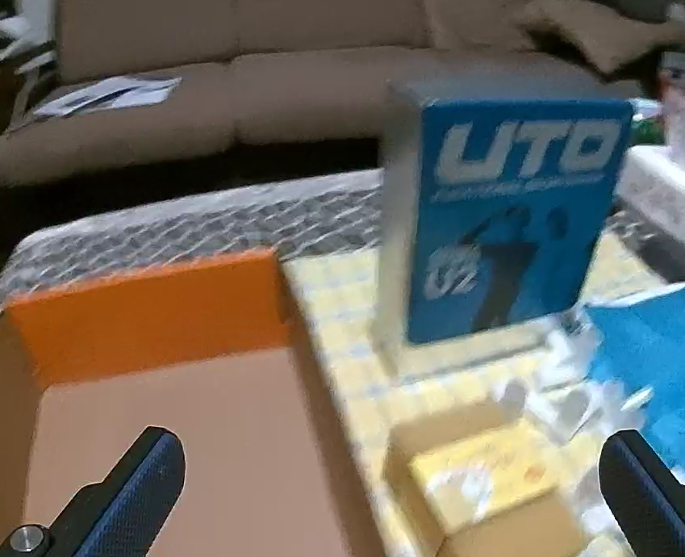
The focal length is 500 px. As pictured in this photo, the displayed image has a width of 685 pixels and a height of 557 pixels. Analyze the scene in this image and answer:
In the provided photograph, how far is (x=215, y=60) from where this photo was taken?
1.414m

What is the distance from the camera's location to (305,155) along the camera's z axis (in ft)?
3.663

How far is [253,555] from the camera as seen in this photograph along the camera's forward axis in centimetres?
26.4

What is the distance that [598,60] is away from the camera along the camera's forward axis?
1.209 metres

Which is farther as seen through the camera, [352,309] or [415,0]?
[415,0]

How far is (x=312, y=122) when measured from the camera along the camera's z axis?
3.513ft

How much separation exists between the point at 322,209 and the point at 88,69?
1211mm

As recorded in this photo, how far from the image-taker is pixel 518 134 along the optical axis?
10.86 inches

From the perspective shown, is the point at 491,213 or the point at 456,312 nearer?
the point at 491,213

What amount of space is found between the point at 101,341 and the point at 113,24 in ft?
4.502

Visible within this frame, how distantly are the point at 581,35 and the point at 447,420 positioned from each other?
1409 millimetres

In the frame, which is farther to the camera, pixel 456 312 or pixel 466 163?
pixel 456 312

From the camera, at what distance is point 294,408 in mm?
357

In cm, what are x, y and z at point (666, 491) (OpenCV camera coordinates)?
(6.2, 4.1, 7.5)

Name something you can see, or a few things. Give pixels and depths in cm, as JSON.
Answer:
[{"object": "orange cardboard box", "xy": [247, 509], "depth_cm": 29.0}]

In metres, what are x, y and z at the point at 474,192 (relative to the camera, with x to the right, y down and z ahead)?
(0.079, -0.053, 0.293)

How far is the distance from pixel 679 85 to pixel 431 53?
1.176m

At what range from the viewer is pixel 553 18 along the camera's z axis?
4.355 ft
